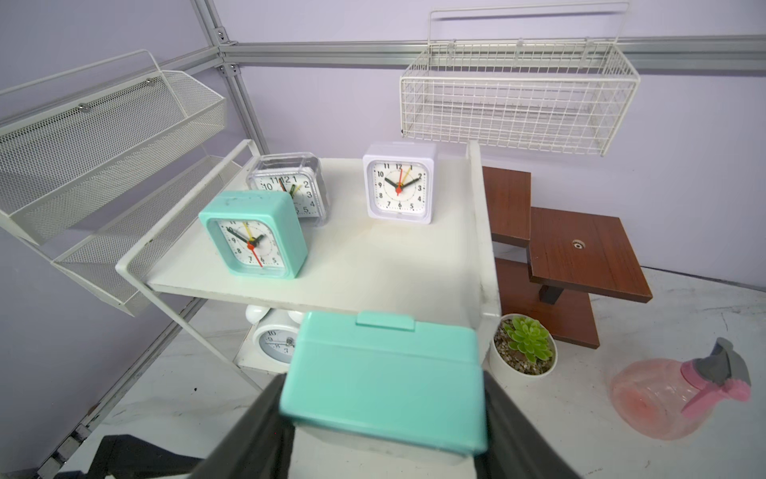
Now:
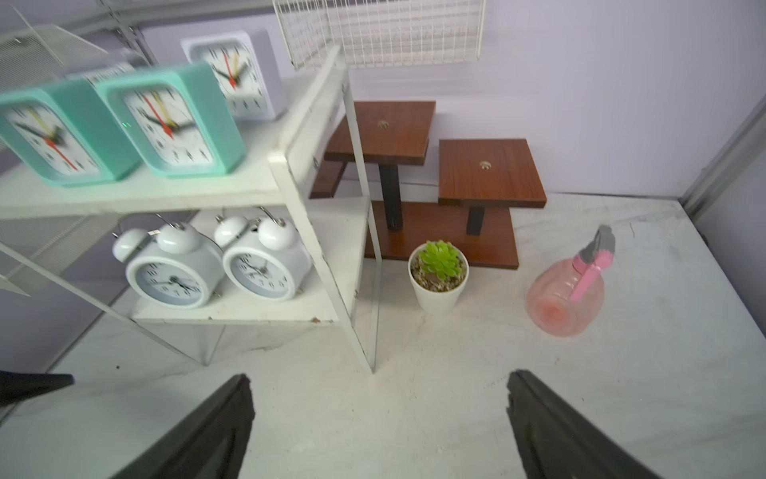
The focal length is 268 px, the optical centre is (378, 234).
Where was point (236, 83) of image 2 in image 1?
[401, 190]
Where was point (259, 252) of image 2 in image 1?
hidden
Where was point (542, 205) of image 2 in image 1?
[646, 300]
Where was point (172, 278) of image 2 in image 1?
[289, 339]
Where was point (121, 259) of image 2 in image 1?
[252, 321]
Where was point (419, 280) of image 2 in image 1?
[503, 354]
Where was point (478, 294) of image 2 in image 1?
[555, 370]
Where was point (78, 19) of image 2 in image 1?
[193, 59]
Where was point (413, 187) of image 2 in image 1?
hidden
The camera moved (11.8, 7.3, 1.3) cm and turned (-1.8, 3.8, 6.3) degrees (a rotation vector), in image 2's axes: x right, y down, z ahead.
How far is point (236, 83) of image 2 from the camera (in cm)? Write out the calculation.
In image 1: (401, 190)
Lens distortion: small, but non-square pixels can throw off triangulation
Depth ~ 22.2 cm
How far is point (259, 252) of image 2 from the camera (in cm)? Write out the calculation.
In image 1: hidden, so can't triangulate
Depth ~ 26.1 cm
